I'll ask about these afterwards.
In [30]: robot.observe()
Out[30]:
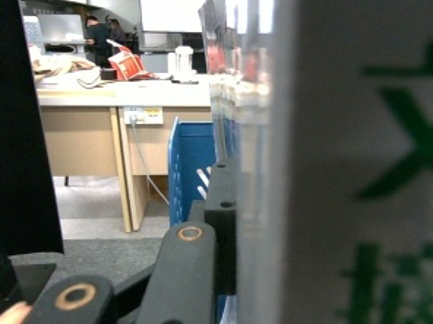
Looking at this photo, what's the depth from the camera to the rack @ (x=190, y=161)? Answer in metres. 0.32 m or so.
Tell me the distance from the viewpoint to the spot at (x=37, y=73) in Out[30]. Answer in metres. Maybe 1.43 m.
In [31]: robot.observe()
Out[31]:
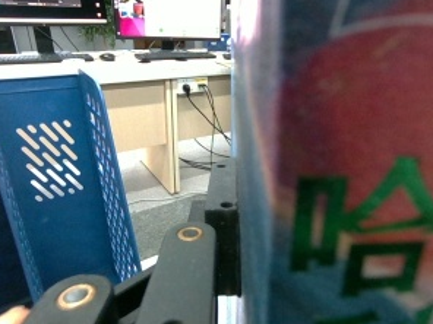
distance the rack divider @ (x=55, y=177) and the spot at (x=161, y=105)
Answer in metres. It's about 1.33 m.
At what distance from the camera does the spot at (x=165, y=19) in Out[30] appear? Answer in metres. Around 4.43 m.
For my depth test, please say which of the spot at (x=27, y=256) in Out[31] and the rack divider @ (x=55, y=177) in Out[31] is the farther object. It would be the rack divider @ (x=55, y=177) in Out[31].
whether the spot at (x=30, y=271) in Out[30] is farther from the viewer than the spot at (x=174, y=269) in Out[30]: Yes.
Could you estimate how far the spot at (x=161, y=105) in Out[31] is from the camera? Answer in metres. It's 1.65 m away.
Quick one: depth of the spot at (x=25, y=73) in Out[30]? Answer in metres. Roughly 1.02 m from the viewpoint.
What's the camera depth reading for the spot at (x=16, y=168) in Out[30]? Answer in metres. The spot at (x=16, y=168) in Out[30] sits about 1.15 m away.
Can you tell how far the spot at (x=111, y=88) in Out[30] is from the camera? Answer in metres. Close to 1.51 m.
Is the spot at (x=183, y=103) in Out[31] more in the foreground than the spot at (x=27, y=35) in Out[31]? Yes.
